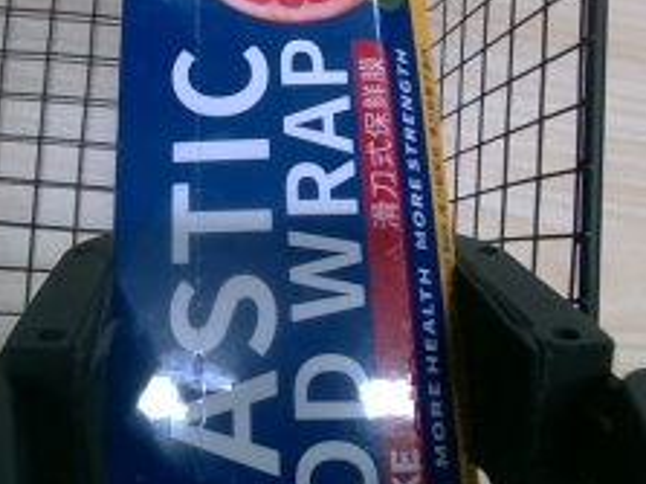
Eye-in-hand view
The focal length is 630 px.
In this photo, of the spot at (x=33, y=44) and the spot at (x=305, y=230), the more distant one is the spot at (x=33, y=44).
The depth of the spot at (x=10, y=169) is 175 millimeters.
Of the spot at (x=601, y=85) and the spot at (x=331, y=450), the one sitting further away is the spot at (x=601, y=85).
